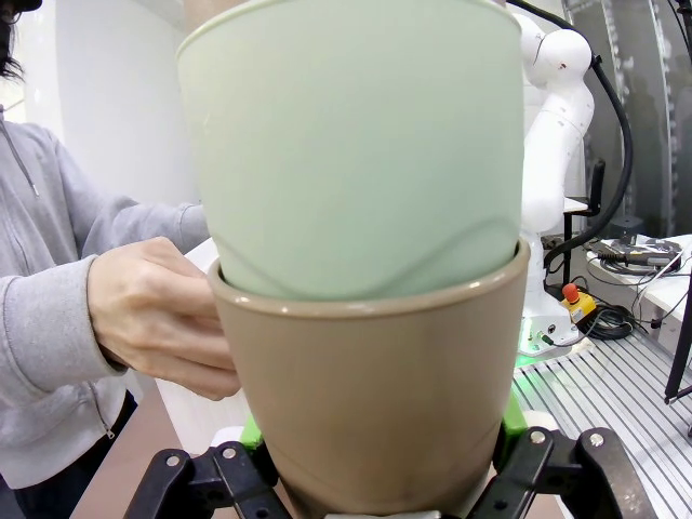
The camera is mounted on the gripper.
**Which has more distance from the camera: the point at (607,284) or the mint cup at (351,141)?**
point at (607,284)

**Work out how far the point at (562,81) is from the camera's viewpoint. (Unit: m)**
0.643

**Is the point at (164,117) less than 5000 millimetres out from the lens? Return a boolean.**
True

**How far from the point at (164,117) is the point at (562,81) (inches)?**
112.5

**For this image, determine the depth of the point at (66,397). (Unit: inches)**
17.5

